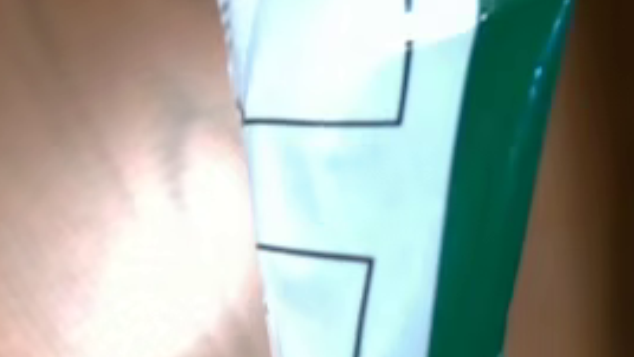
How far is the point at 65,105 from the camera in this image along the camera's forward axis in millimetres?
335

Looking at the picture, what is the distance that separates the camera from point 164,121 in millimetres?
325

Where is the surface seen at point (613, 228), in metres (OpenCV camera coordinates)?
(0.114, 0.019, 0.287)

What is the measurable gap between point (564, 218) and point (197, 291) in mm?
155

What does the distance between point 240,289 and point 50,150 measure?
0.333 ft

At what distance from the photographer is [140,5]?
324mm

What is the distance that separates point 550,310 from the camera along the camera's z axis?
0.295 metres

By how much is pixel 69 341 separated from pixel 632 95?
0.847ft

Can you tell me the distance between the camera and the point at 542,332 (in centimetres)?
29.6

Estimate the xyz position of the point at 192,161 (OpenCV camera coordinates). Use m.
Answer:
(-0.051, -0.006, 0.324)

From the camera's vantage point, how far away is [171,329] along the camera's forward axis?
33.3 centimetres

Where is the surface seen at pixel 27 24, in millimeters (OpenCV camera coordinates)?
(-120, -63, 336)

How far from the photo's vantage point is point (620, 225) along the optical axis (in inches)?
11.28

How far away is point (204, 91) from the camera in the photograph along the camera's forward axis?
0.320m

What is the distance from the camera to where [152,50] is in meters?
0.324
